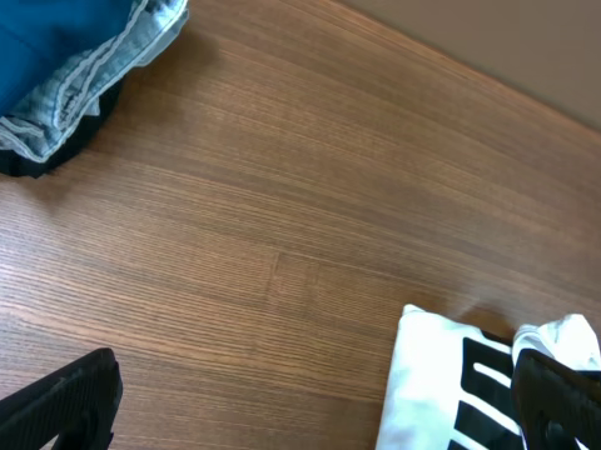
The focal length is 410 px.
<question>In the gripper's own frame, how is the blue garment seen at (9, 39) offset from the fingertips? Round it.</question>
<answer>It's 16 centimeters to the left, 7 centimeters up and 16 centimeters forward.</answer>
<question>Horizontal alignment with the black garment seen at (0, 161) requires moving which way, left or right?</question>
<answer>Left, no doubt.</answer>
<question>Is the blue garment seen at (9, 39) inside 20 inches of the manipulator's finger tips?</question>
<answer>yes</answer>
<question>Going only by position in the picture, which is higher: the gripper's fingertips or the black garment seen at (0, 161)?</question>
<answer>The black garment seen at (0, 161) is higher in the picture.</answer>
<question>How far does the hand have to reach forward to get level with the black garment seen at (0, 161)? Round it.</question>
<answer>Roughly 18 centimeters.</answer>
